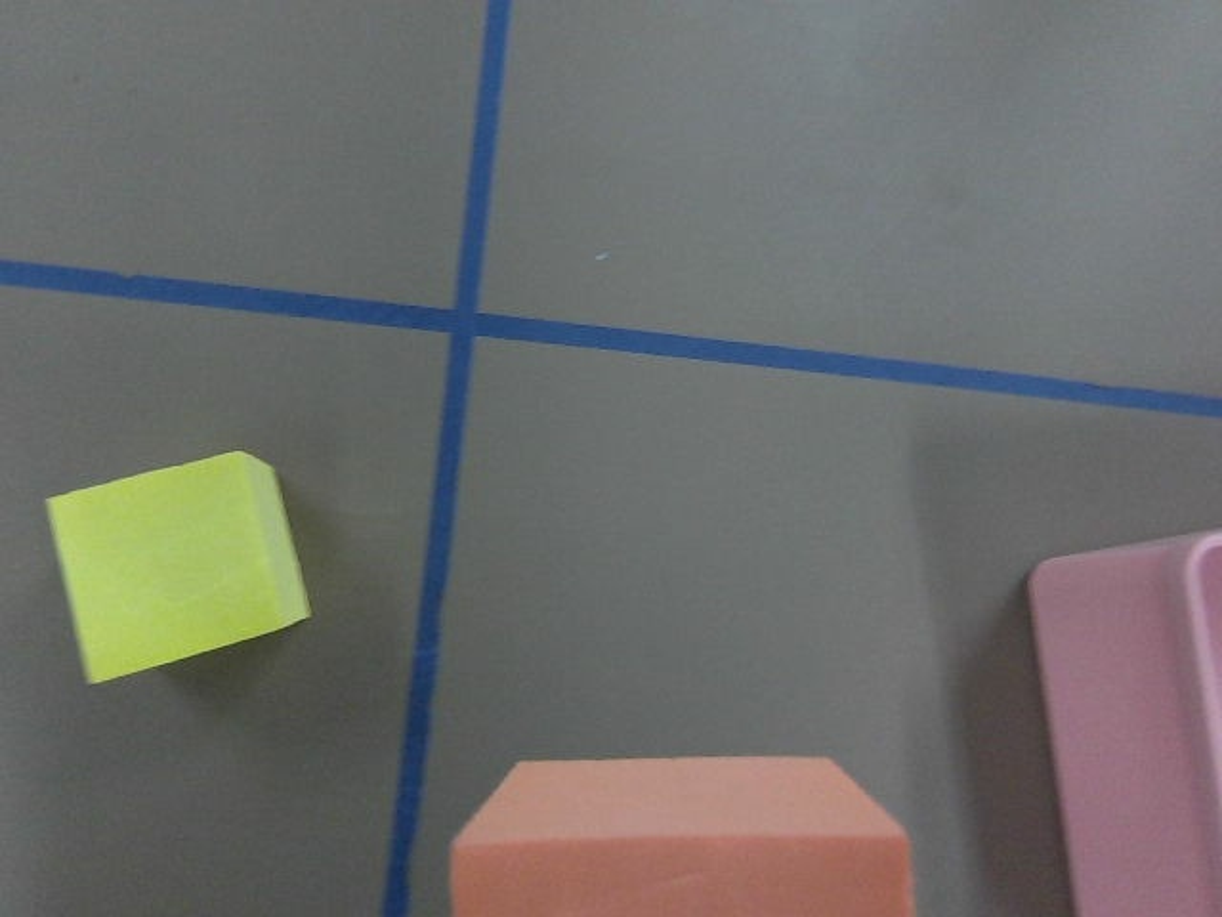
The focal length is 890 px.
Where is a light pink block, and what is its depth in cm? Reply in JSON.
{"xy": [646, 835], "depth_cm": 11.7}
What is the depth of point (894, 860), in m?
0.120
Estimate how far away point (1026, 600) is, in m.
0.410
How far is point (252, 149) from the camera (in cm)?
37.9
